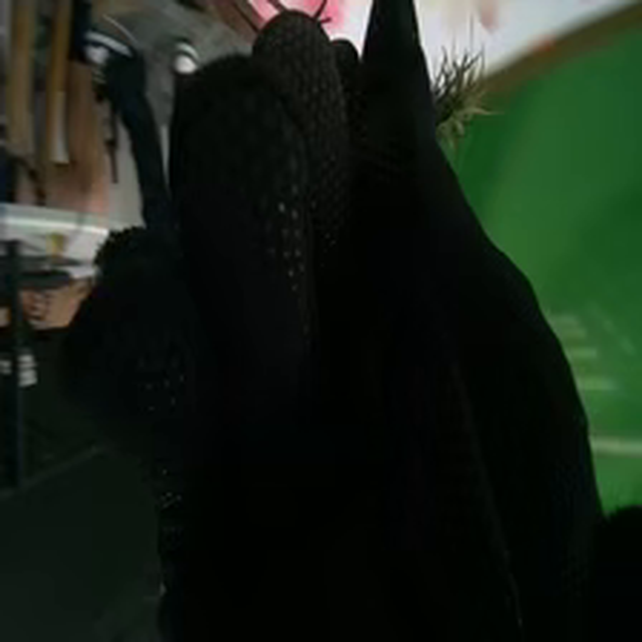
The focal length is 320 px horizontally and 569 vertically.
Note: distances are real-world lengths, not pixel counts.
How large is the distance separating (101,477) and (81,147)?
91.4 cm

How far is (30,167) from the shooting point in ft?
2.455

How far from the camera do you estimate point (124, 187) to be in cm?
186.4

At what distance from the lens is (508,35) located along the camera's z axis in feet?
0.990

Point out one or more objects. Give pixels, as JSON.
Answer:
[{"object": "spiky green sprig", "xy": [457, 90]}, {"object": "pink flower", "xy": [325, 12]}]

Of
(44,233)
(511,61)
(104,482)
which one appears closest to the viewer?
(511,61)

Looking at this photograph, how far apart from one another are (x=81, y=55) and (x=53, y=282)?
2.959ft

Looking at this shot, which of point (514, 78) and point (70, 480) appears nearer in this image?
point (514, 78)

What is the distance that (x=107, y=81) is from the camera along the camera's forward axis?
150.5cm

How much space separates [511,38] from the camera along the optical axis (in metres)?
0.304

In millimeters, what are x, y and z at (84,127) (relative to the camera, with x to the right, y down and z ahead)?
(-926, -416, 1240)

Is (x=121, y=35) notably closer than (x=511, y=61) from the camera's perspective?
No

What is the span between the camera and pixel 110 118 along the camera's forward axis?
1.806 m

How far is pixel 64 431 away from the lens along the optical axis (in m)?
0.621

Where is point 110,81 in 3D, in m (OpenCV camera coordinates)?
(-1.005, -0.628, 1.508)

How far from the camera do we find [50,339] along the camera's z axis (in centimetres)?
61.7

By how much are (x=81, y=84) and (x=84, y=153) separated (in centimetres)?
15.1

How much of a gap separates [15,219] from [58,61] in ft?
1.564
